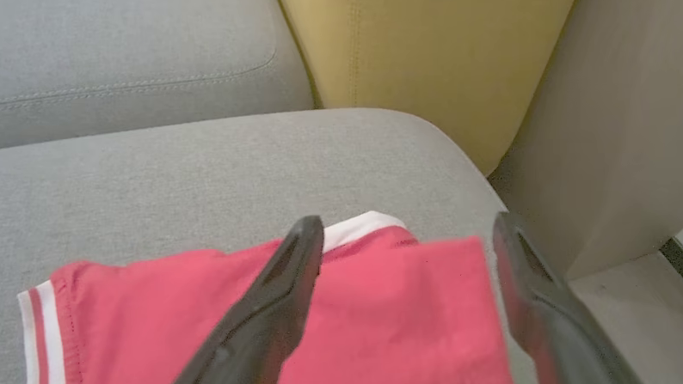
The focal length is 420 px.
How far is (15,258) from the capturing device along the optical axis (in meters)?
0.268

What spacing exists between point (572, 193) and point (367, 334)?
50.5 centimetres

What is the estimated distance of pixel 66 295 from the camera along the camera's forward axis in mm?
213

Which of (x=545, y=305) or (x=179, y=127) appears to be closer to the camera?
(x=545, y=305)

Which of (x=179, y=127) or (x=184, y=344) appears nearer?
(x=184, y=344)

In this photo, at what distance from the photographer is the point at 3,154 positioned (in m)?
0.356

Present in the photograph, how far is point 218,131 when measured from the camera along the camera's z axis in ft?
1.240

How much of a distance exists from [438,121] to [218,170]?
31.9 cm

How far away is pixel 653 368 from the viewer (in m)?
0.559

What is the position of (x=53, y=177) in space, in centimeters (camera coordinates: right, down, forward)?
(-20.1, -1.0, 32.5)

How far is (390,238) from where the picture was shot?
248 millimetres

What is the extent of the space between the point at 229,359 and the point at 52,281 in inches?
7.50

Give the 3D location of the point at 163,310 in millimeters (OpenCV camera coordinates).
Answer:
(-75, 50, 191)

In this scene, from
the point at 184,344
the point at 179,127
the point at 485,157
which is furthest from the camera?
the point at 485,157

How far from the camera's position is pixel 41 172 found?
330mm

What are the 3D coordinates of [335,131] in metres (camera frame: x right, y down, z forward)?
(-0.005, -0.054, 0.383)

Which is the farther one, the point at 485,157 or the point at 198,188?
the point at 485,157

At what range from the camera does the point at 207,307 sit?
0.627 ft

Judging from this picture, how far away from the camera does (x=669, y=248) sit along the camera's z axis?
0.679 metres

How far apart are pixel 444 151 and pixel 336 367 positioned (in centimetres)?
25.0

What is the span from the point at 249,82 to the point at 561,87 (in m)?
0.407

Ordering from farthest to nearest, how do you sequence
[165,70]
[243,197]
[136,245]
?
[165,70]
[243,197]
[136,245]

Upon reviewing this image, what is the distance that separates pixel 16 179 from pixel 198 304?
0.217 metres
